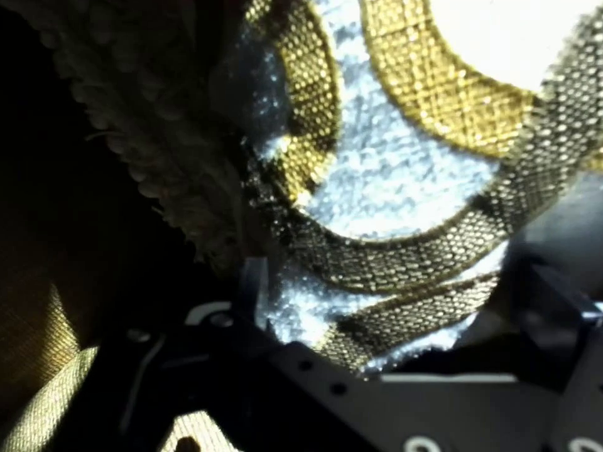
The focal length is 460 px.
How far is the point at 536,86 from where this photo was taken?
0.414ft

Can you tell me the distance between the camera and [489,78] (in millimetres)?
124

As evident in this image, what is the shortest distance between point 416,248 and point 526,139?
0.147 feet

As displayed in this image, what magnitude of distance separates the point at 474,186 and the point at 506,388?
6.5 centimetres

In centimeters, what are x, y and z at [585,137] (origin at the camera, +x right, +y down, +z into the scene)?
(8.1, -2.6, 13.2)

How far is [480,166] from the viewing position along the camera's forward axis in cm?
13.6

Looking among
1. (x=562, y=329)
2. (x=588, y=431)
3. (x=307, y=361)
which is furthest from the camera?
(x=562, y=329)

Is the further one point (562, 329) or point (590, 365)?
point (562, 329)

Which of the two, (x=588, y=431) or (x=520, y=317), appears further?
(x=520, y=317)

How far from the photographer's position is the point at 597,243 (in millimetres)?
148

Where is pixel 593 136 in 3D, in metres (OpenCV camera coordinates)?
(0.084, -0.026, 0.132)

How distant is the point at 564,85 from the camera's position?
0.413ft

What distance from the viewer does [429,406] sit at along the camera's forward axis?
8.8 centimetres

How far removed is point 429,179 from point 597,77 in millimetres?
51

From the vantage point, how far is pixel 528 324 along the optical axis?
0.149 metres

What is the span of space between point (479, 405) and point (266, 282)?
7.8cm

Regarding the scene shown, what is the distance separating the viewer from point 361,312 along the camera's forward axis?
159 millimetres

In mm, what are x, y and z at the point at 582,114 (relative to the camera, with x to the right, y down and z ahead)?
(79, -31, 129)

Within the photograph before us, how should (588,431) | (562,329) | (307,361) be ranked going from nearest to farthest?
(588,431) < (307,361) < (562,329)

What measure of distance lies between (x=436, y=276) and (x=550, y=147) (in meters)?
0.051

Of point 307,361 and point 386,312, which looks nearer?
point 307,361

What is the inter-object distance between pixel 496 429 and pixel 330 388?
0.030m

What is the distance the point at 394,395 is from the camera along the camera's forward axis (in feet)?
0.285
